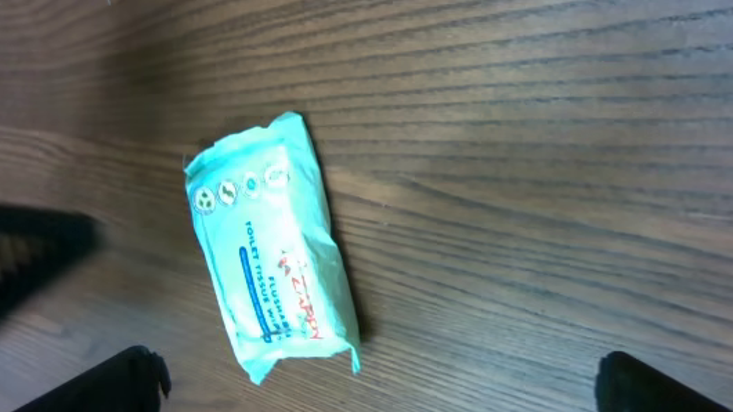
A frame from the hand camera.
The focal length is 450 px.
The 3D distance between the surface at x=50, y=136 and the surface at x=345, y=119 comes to 23.8 cm.
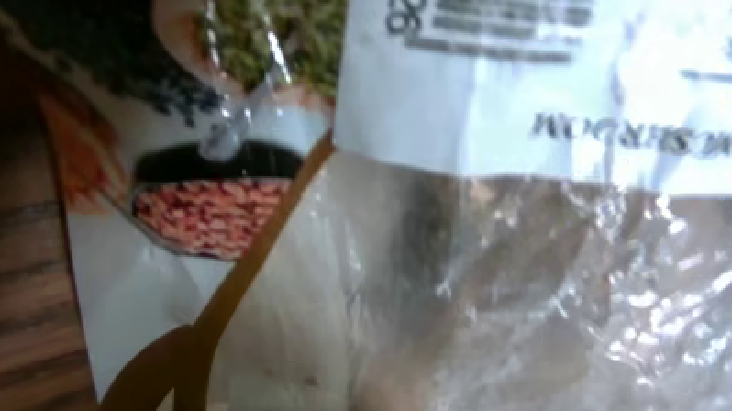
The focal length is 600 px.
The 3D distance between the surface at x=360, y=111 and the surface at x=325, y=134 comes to 0.5 cm.
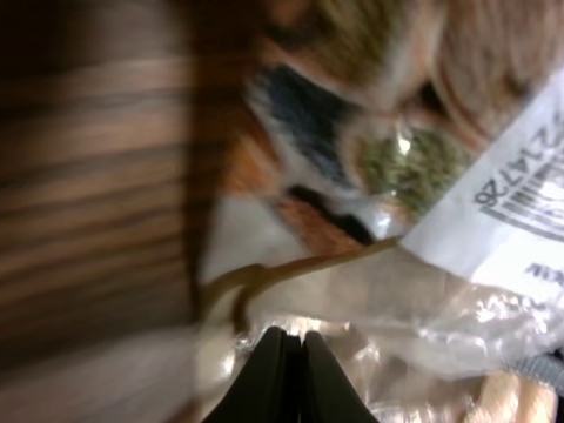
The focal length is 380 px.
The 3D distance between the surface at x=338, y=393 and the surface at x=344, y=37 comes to 6.7 cm.
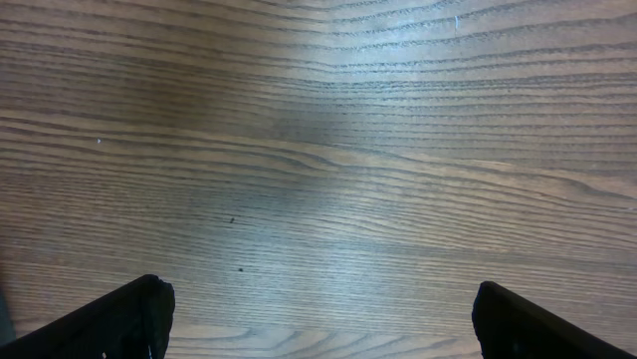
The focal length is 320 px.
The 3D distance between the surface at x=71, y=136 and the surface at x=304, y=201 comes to 15.7 cm.
